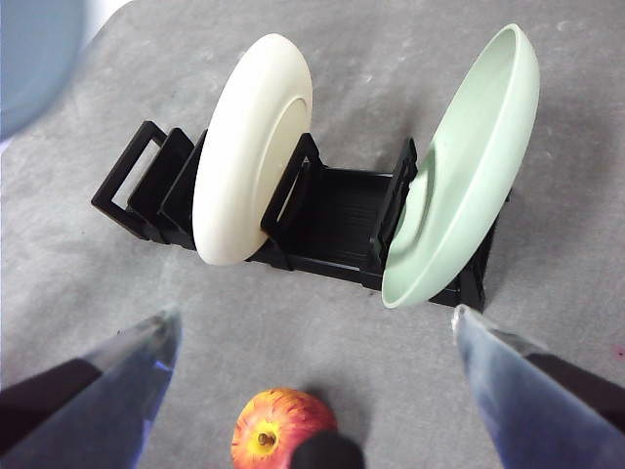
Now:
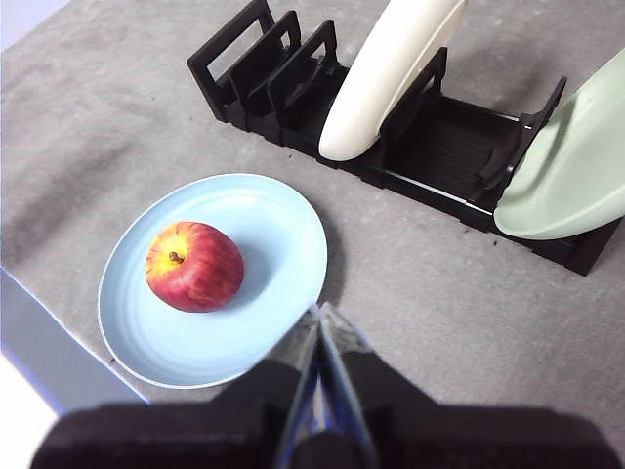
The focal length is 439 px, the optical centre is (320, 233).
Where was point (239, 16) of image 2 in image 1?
[130, 147]
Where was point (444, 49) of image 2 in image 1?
[307, 134]
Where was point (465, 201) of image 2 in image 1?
[359, 269]
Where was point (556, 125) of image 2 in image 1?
[425, 173]
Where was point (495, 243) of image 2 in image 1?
hidden
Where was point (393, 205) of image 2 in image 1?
[304, 284]
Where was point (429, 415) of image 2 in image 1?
on the gripper
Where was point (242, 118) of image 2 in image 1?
[158, 234]
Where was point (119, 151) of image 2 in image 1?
[59, 294]
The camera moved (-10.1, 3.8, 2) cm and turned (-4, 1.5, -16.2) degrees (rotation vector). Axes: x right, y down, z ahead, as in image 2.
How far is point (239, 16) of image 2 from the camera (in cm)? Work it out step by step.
Match in image 1: (130, 147)
Lens distortion: small
With the camera's turn undone = (130, 147) rotated by (4, -1.5, 16.2) degrees = (149, 61)
Shift in x = 149 - 239 = -90 px
Pixels from centre = 149 - 320 = -171 px
Depth = (focal length · move right - pixels from centre · move ahead) / shift = (439 · (-10.1) - (-171) · 2) / (-90) = (-4433.9 - (-342)) / (-90) = -4091.9 / (-90) = 45.5 cm
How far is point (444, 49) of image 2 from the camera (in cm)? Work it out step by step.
Match in image 1: (307, 134)
Lens distortion: small
With the camera's turn undone = (307, 134) rotated by (4, -1.5, 16.2) degrees = (328, 100)
Shift in x = 328 - 444 = -116 px
Pixels from centre = 328 - 320 = 8 px
Depth = (focal length · move right - pixels from centre · move ahead) / shift = (439 · (-10.1) - 8 · 2) / (-116) = (-4433.9 - 16) / (-116) = -4449.9 / (-116) = 38.4 cm
